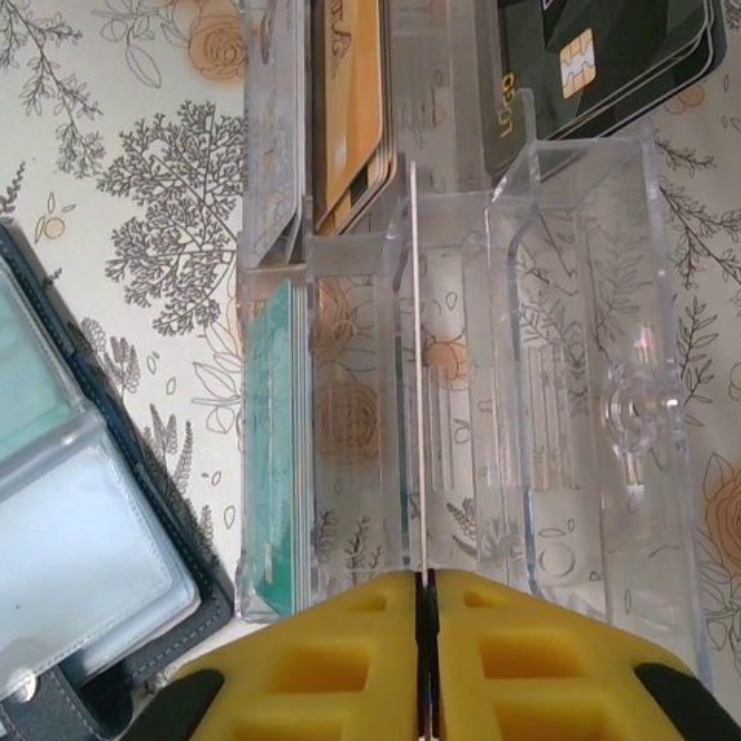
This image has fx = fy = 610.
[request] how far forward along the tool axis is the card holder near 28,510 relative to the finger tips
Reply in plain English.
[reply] Depth-wise, along the approach, the card holder near 28,510 lies in front of the fingers by 80 mm.
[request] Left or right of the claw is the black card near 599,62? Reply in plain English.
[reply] To bring the tool in line with the black card near 599,62, nudge it right.
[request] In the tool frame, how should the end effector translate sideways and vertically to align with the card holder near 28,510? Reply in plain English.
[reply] To line the gripper up with the card holder near 28,510 in its own frame, it should move 121 mm left and 45 mm down.
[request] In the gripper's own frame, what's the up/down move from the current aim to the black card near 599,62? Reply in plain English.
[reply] The end-effector-frame vertical offset from the gripper line to the black card near 599,62 comes out to 77 mm up.
